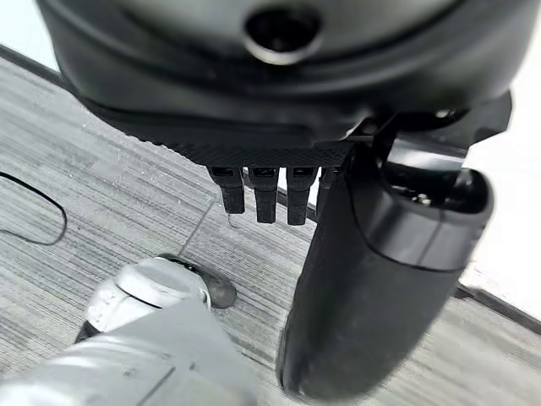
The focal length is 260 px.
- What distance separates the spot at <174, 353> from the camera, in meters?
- It's 0.206 meters away.
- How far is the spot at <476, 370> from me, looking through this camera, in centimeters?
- 53.7 centimeters or so.
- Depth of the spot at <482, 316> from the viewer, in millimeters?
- Roughly 566 millimeters.
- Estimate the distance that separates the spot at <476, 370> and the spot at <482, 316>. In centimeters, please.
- Straight line: 11.2 centimeters.
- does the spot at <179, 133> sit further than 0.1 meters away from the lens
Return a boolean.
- False
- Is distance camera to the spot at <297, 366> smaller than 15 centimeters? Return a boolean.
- True
